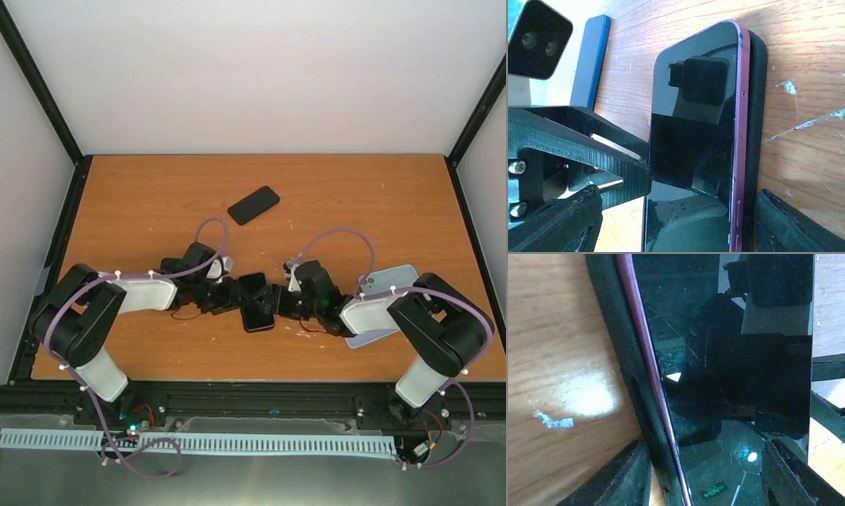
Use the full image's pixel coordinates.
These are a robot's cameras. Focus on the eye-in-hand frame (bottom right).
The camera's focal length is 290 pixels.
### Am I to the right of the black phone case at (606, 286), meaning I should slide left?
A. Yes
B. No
A. Yes

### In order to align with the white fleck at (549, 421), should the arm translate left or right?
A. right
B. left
B. left

